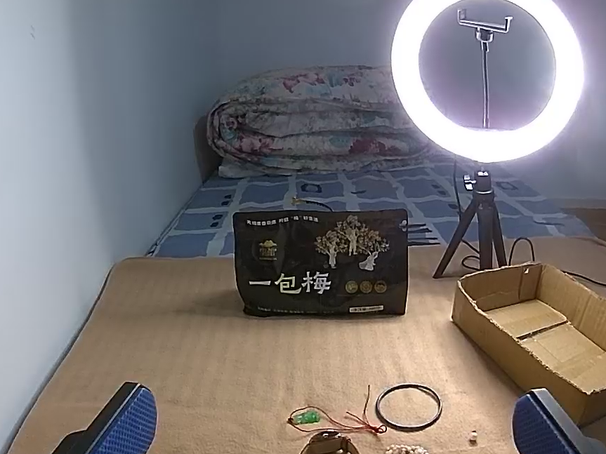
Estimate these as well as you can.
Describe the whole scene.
A bed with a tan cover in front and a blue patterned sheet behind holds a black package with Chinese writing, an open cardboard box and a few small accessories. A lit ring light on a black tripod stands at the right, and a folded floral quilt lies at the back. Two blue gripper fingers show at the bottom corners.
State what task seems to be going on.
Possibly picking up small accessories; unclear
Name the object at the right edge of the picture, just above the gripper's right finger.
An open cardboard box
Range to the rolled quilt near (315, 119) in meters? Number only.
1.235
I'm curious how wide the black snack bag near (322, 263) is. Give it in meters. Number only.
0.142
